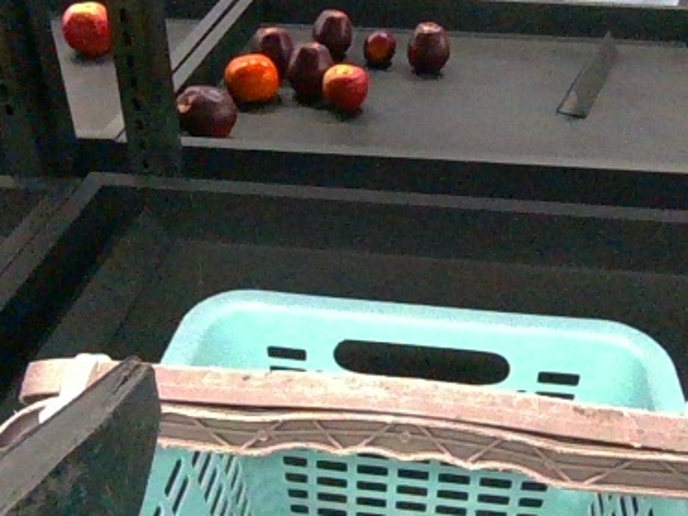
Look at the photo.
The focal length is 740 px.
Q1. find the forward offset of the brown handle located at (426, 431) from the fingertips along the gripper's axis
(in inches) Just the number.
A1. 3.5

